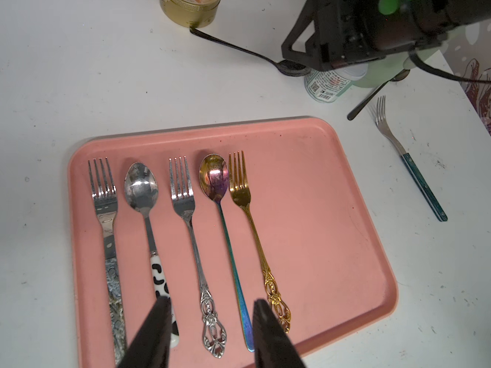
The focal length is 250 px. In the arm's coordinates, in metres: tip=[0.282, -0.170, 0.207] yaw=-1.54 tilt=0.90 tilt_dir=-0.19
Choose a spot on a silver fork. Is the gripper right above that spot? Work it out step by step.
Silver fork: at (182, 195)
Spot straight below the gripper: (167, 289)
Error right in the image ≈ 0.012 m
Error up in the image ≈ 0.099 m
Image right, in the arm's axes = (cos(yaw), sin(yaw)) = (cos(-1.54), sin(-1.54)) = (0.031, -1.000)
Image up, in the arm's axes = (-sin(yaw), cos(yaw)) = (1.000, 0.031)
Move = error right * image right + error up * image up = 0.012 * (0.031, -1.000) + 0.099 * (1.000, 0.031) = (0.099, -0.009) m
New position = tip + move = (0.282, -0.170) + (0.099, -0.009) = (0.381, -0.179) m
Distance to move = sqrt(0.099^2 + (-0.009)^2) = 0.099 m
Lined up (within 0.02 m)? 0.099 >= 0.02, so no
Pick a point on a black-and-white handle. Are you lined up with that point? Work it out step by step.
Black-and-white handle: at (160, 280)
Spot straight below the gripper: (167, 289)
Error right in the image ≈ -0.009 m
Error up in the image ≈ 0.009 m
Image right, in the arm's axes = (cos(yaw), sin(yaw)) = (cos(-1.54), sin(-1.54)) = (0.031, -1.000)
Image up, in the arm's axes = (-sin(yaw), cos(yaw)) = (1.000, 0.031)
Move = error right * image right + error up * image up = -0.009 * (0.031, -1.000) + 0.009 * (1.000, 0.031) = (0.009, 0.009) m
New position = tip + move = (0.282, -0.170) + (0.009, 0.009) = (0.291, -0.161) m
Distance to move = sqrt(0.009^2 + 0.009^2) = 0.013 m
Lined up (within 0.02 m)? 0.013 < 0.02, so yes
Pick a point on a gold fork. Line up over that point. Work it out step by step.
Gold fork: at (241, 188)
Spot straight below the gripper: (167, 289)
Error right in the image ≈ 0.089 m
Error up in the image ≈ 0.112 m
Image right, in the arm's axes = (cos(yaw), sin(yaw)) = (cos(-1.54), sin(-1.54)) = (0.031, -1.000)
Image up, in the arm's axes = (-sin(yaw), cos(yaw)) = (1.000, 0.031)
Move = error right * image right + error up * image up = 0.089 * (0.031, -1.000) + 0.112 * (1.000, 0.031) = (0.115, -0.086) m
New position = tip + move = (0.282, -0.170) + (0.115, -0.086) = (0.397, -0.256) m
Distance to move = sqrt(0.115^2 + (-0.086)^2) = 0.144 m
Lined up already (within 0.02 m)? 0.144 >= 0.02, so no
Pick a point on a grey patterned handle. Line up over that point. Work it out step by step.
Grey patterned handle: at (104, 202)
Spot straight below the gripper: (167, 289)
Error right in the image ≈ -0.075 m
Error up in the image ≈ 0.085 m
Image right, in the arm's axes = (cos(yaw), sin(yaw)) = (cos(-1.54), sin(-1.54)) = (0.031, -1.000)
Image up, in the arm's axes = (-sin(yaw), cos(yaw)) = (1.000, 0.031)
Move = error right * image right + error up * image up = -0.075 * (0.031, -1.000) + 0.085 * (1.000, 0.031) = (0.083, 0.078) m
New position = tip + move = (0.282, -0.170) + (0.083, 0.078) = (0.365, -0.092) m
Distance to move = sqrt(0.083^2 + 0.078^2) = 0.114 m
Lined up already (within 0.02 m)? 0.114 >= 0.02, so no
